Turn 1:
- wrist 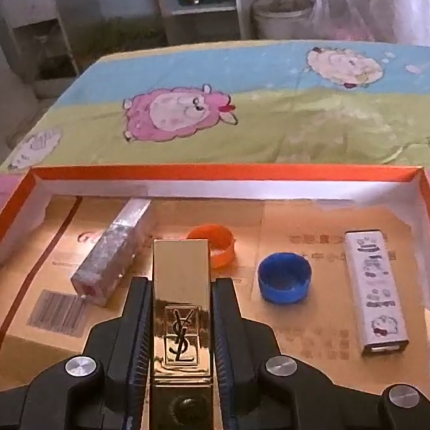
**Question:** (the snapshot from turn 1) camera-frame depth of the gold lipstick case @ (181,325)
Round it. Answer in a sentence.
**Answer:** The distance from the camera to the gold lipstick case @ (181,325) is 0.11 m.

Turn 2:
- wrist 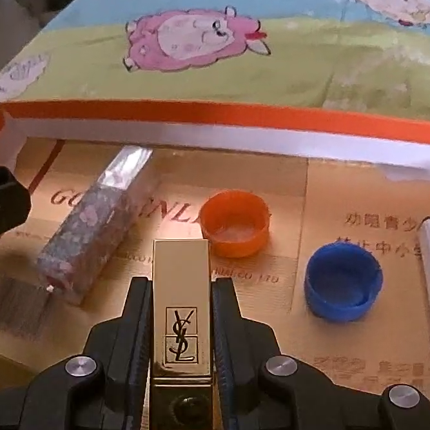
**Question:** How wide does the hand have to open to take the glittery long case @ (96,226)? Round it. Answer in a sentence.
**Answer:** From the image, the width of the glittery long case @ (96,226) is estimated at 0.03 m.

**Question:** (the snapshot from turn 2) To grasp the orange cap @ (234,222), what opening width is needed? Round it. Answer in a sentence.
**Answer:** The orange cap @ (234,222) is roughly 0.03 m across.

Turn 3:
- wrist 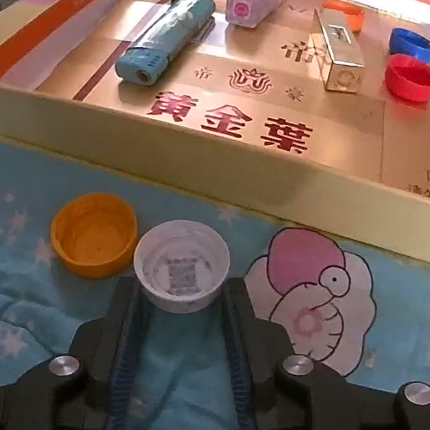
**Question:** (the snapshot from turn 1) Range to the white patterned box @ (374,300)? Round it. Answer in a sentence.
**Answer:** The distance from the camera to the white patterned box @ (374,300) is 0.19 m.

